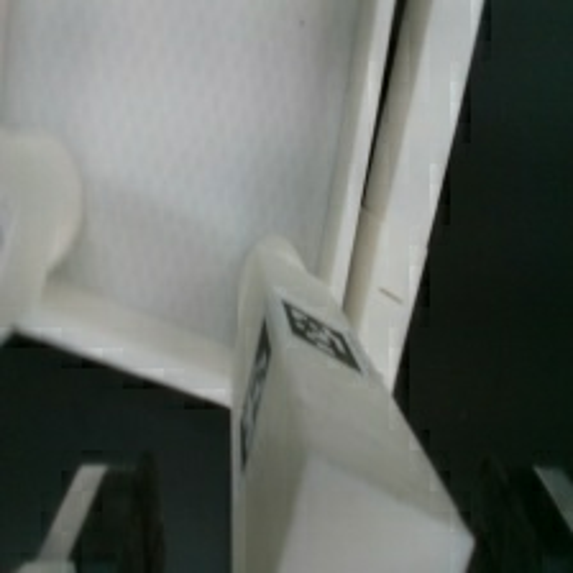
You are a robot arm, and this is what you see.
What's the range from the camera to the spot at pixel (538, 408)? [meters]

Somewhere near 0.222 meters.

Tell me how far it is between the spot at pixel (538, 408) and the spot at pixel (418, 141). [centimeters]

Looks like 12.5 centimeters.

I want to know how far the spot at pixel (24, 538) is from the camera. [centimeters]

It's about 19.1 centimeters away.

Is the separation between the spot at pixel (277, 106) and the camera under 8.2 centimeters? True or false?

false

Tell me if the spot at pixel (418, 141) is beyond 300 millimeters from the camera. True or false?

false

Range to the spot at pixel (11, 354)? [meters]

About 0.179 meters from the camera.

